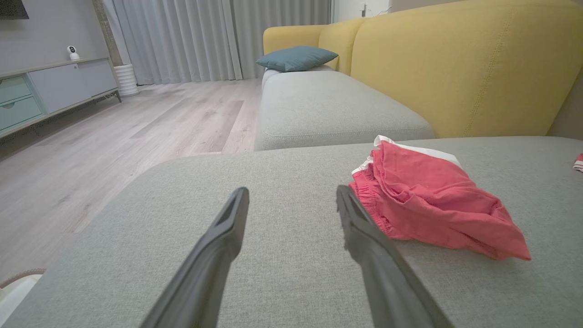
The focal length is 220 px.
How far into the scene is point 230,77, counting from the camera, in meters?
3.498 meters or so.
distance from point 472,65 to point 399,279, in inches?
~29.6 inches
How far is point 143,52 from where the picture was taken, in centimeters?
The depth is 323.1 centimeters.
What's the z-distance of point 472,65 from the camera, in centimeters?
Estimated at 57.1 centimeters.
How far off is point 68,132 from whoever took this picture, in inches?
It's 68.4 inches away.
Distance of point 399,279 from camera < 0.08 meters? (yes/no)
Yes.
